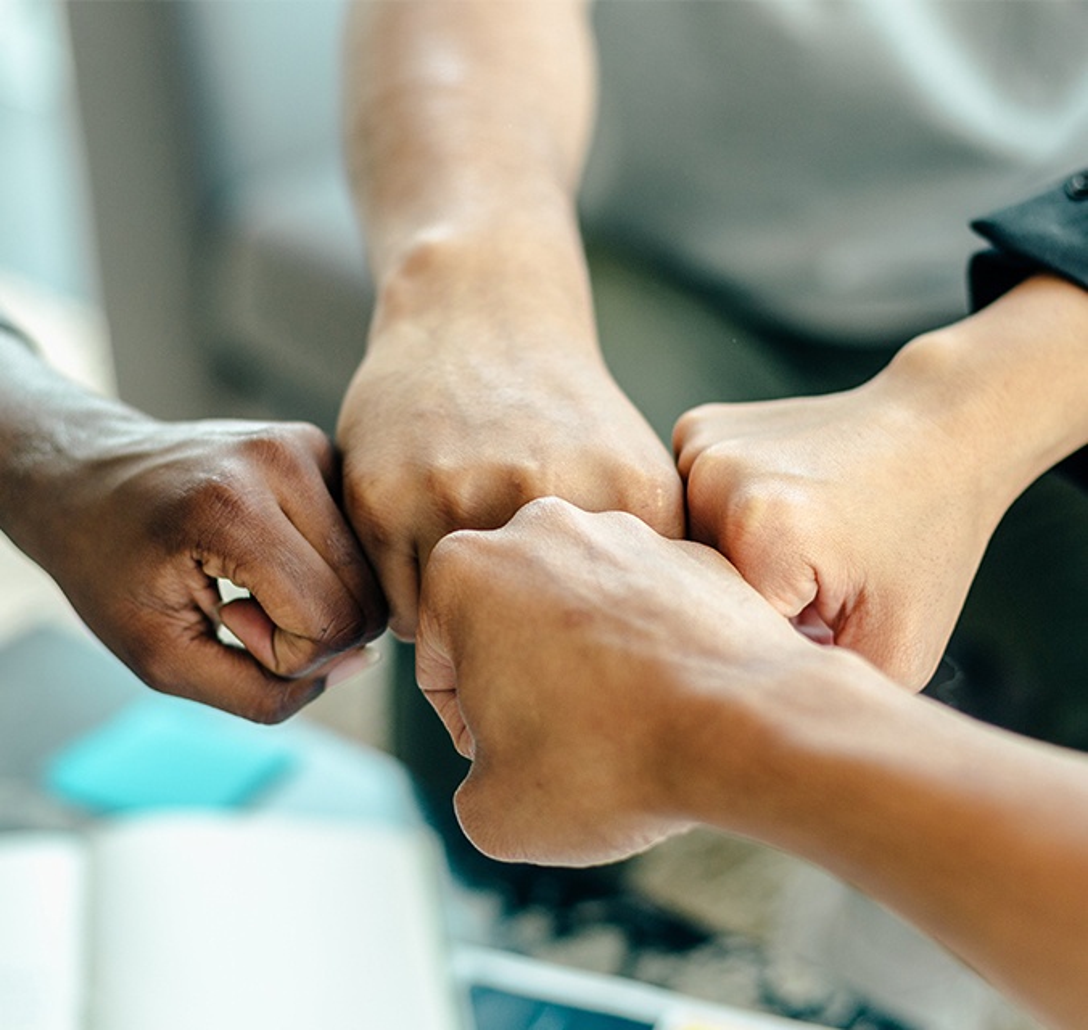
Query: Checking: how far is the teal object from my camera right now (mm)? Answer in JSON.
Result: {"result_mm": 769}
